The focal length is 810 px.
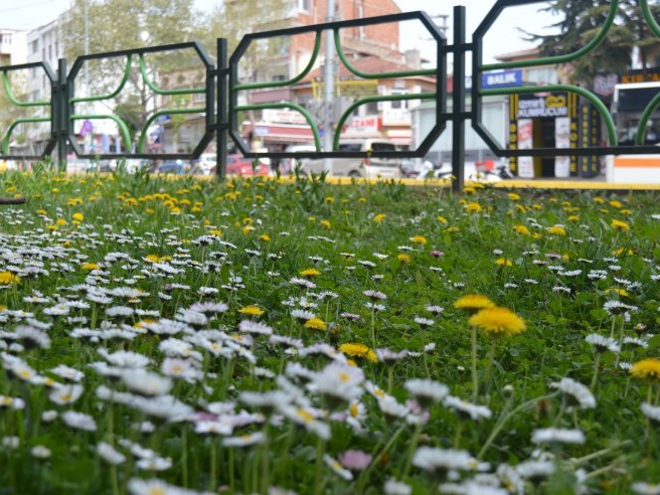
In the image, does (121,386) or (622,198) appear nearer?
(121,386)

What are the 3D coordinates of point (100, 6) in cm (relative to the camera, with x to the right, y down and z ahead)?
(-1053, -1104, 3722)

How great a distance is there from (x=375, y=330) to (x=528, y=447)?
0.84m

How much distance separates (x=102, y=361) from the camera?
1.38m

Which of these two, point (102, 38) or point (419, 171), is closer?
point (419, 171)

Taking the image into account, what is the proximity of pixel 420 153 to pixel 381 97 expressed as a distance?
1.91ft

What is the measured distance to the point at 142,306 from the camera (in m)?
2.03

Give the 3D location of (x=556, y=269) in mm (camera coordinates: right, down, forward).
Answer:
(673, 64, 2414)

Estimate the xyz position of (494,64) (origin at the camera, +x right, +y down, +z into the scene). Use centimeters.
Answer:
(117, -130, 578)

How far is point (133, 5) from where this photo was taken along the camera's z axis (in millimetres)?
37353

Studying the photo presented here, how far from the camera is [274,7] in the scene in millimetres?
39618

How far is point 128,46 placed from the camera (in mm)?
37758

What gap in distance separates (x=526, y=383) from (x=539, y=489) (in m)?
0.67

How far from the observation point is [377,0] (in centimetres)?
5982

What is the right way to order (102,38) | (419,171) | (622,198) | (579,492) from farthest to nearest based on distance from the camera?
1. (102,38)
2. (419,171)
3. (622,198)
4. (579,492)

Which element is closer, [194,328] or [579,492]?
[579,492]

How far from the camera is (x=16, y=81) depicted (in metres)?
24.4

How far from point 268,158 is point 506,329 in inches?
234

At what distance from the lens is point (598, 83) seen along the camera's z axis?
1994 cm

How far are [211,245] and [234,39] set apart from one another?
37786 millimetres

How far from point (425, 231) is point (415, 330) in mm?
1735

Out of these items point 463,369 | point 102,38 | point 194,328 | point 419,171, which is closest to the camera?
point 194,328

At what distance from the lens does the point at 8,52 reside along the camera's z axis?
77.4 meters
